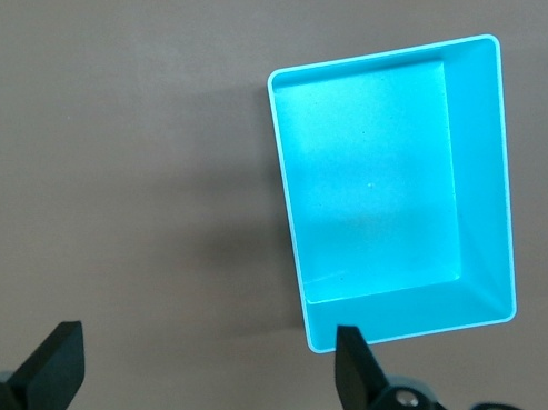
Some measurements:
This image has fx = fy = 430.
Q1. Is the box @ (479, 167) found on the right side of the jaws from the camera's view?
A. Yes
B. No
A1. A

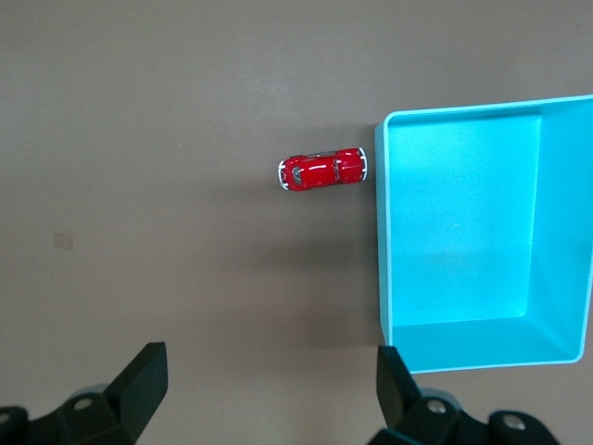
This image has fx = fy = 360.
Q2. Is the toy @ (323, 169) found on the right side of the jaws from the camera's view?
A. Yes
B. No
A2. A

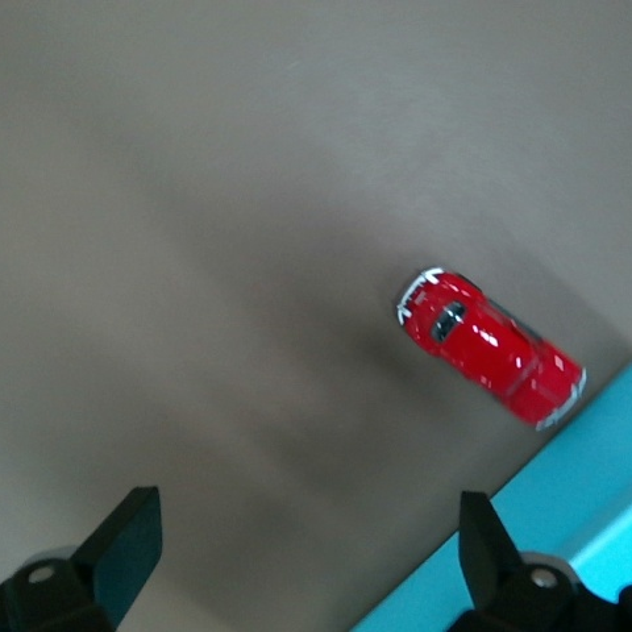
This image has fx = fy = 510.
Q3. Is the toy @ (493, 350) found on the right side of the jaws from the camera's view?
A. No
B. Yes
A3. B

